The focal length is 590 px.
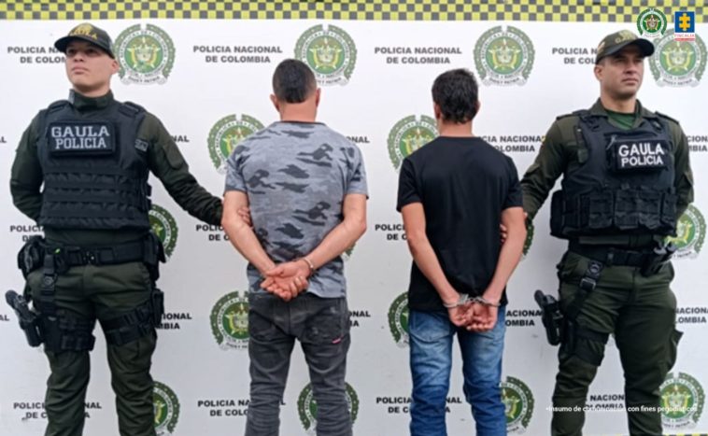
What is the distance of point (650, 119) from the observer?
2.85 metres

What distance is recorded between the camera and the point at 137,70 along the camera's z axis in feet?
10.3

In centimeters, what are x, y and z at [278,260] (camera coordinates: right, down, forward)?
(-29, 16, 228)

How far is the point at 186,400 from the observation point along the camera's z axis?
325 cm

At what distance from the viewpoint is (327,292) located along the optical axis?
2.32 metres

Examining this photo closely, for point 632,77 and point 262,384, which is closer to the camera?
point 262,384

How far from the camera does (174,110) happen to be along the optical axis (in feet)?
10.4

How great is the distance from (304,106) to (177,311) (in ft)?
4.98

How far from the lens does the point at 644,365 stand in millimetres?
2762

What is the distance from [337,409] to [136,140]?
146cm

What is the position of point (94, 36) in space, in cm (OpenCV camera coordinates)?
(-116, -81, 262)

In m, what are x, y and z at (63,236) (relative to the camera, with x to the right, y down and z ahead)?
(-1.29, 0.08, 2.60)

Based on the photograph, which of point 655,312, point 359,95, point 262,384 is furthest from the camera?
point 359,95

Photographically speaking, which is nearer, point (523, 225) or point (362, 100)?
point (523, 225)

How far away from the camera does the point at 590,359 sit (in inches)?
107

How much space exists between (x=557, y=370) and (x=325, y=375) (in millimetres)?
1634

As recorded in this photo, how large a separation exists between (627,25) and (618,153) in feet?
3.32

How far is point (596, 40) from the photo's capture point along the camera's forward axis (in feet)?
10.7

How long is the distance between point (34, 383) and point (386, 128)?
2375 mm

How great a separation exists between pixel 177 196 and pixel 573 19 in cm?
232

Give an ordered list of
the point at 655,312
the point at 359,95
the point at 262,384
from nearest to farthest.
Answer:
the point at 262,384 → the point at 655,312 → the point at 359,95

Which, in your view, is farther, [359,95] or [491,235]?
[359,95]

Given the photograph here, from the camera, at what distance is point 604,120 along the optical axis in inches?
111
